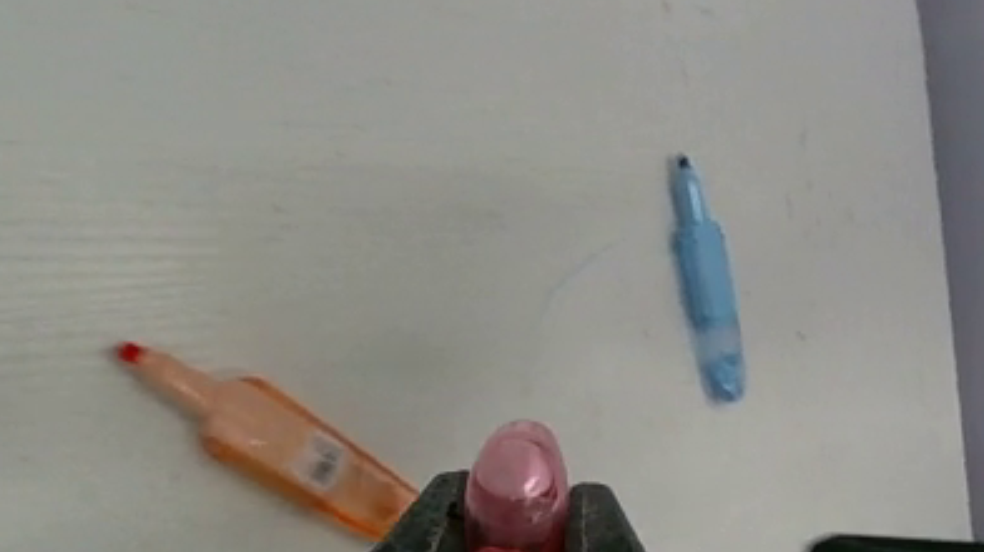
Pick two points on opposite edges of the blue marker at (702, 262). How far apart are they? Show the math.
Actual size ≈ 11.5 cm
Edge pixels: (679, 156), (732, 399)
Apparent size = √((732 - 679)² + (399 - 156)²) = 249 px
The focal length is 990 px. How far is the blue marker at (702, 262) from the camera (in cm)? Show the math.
Depth = focal length × actual size / apparent size = 990 × 11.5 / 249 = 45.7 cm
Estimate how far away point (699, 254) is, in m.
0.448
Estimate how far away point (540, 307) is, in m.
0.392
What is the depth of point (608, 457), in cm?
41.7
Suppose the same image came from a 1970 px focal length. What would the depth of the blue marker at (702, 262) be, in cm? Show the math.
Depth = focal length × actual size / apparent size = 1970 × 11.5 / 249 = 91.0 cm
